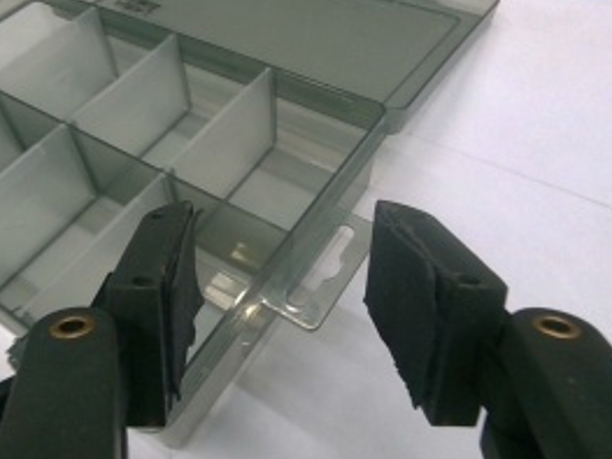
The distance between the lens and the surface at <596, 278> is 19 centimetres.
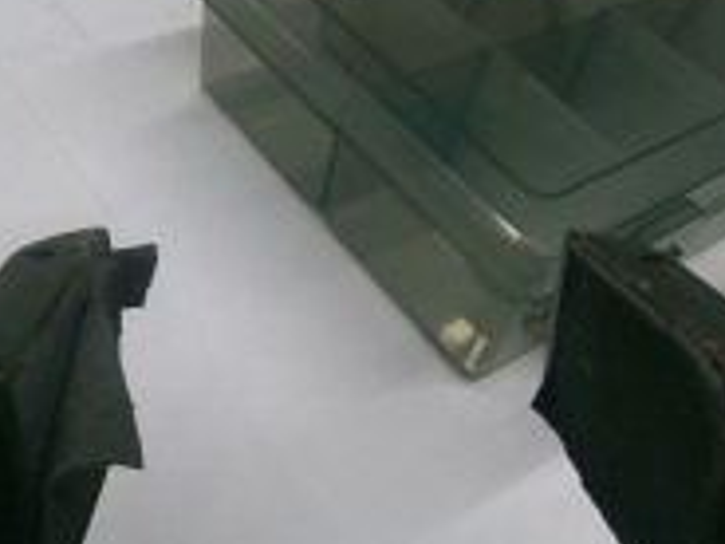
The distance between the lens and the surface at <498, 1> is 25 centimetres.
